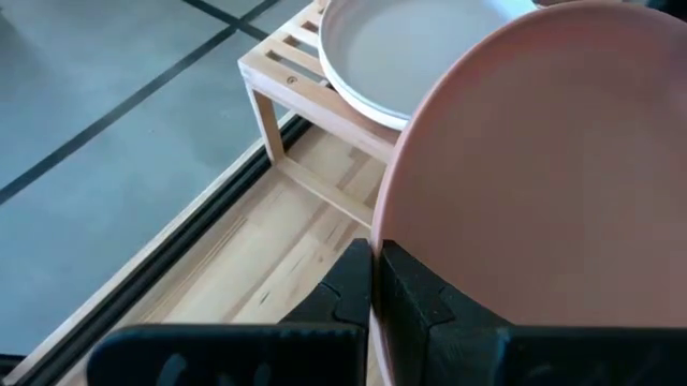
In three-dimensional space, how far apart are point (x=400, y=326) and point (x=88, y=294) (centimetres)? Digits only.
148

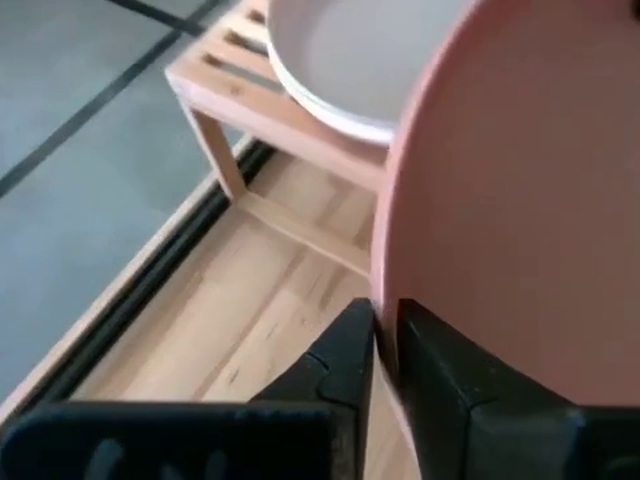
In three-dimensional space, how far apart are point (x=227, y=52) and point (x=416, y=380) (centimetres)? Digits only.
28

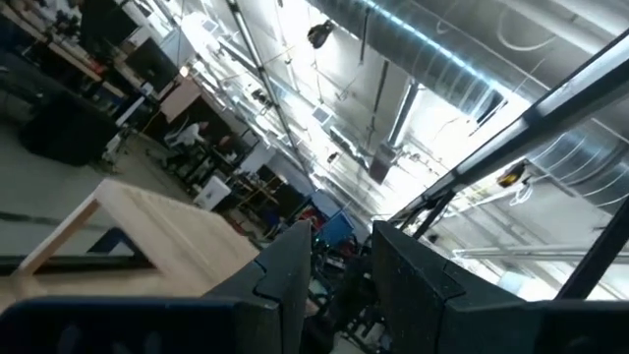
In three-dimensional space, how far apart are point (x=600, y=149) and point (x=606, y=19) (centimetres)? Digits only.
87

